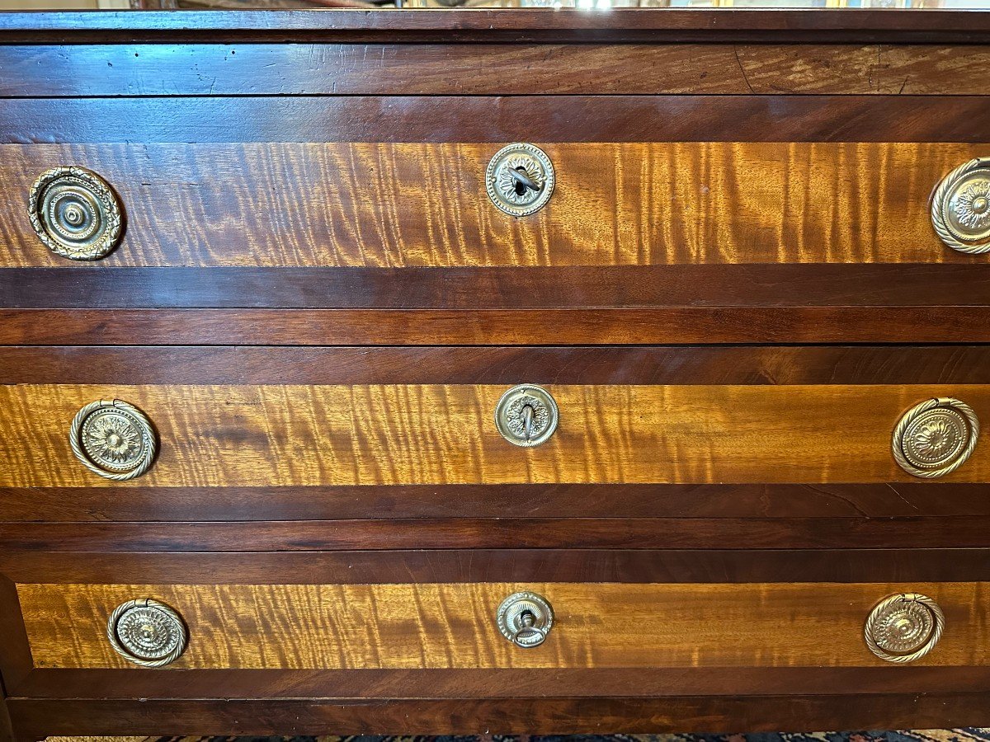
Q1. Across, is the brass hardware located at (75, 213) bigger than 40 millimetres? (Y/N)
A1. Y

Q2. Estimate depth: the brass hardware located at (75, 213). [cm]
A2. about 55.0 centimetres

